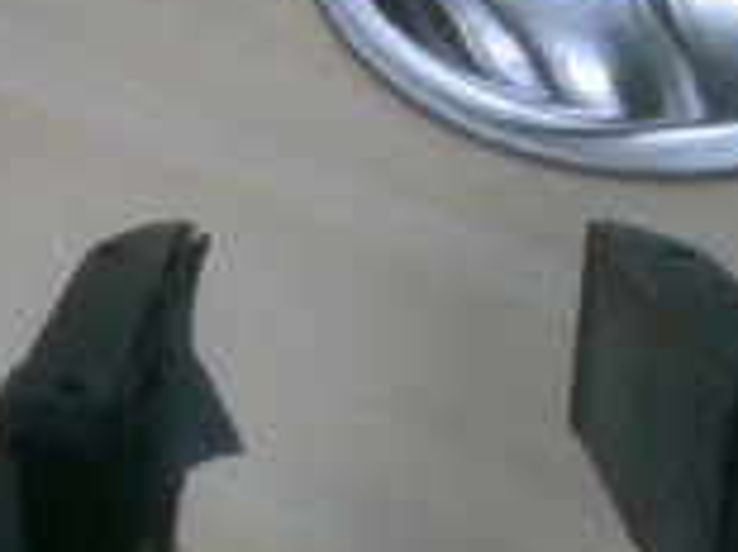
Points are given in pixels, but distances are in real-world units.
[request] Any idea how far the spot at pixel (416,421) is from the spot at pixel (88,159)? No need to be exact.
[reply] 10 cm.
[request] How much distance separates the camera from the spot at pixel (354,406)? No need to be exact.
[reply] 21 cm.
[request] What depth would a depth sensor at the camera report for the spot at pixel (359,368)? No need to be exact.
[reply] 21 cm.
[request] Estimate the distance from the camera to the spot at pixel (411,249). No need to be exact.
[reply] 22 cm.
